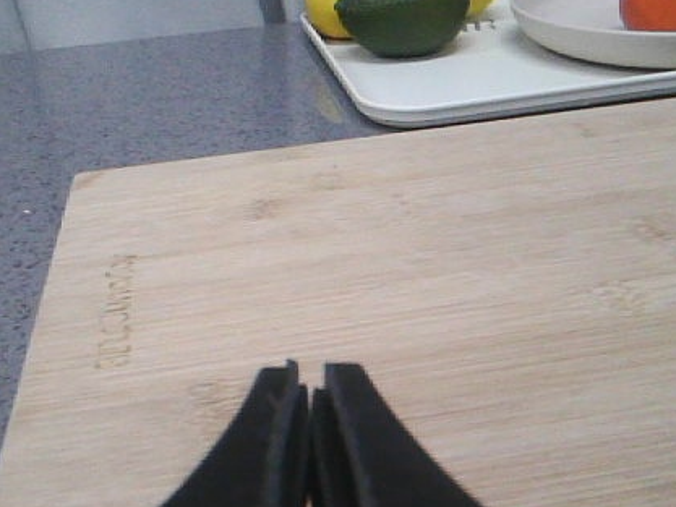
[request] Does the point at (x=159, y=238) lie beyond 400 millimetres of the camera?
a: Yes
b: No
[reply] b
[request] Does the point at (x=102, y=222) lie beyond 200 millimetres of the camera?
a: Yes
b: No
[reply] a
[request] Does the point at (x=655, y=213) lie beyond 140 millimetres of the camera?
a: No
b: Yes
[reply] b
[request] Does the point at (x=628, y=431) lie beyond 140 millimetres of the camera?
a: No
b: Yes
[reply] b
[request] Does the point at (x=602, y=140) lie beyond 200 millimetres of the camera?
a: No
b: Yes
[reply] b
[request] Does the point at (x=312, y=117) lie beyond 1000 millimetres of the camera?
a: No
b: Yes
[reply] a
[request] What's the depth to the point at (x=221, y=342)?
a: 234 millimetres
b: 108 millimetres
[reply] a
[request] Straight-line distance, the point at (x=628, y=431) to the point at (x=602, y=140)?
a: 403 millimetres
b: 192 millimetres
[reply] b
